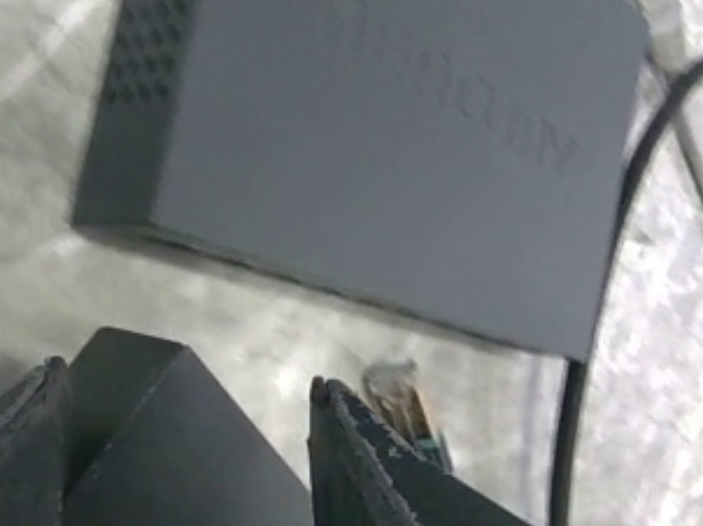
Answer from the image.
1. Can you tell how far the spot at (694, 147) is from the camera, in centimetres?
36 centimetres.
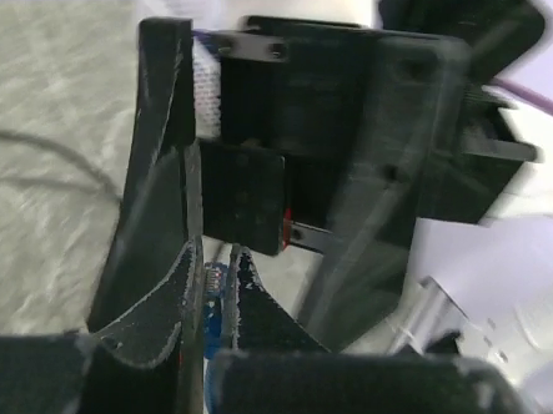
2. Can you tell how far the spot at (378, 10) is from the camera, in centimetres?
23 centimetres.
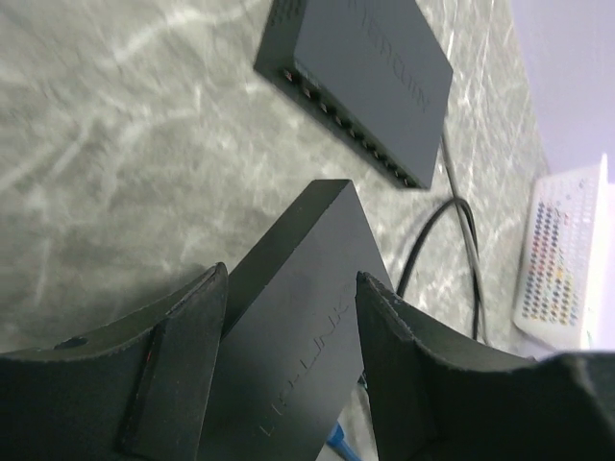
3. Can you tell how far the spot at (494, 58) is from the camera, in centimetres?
45 centimetres.
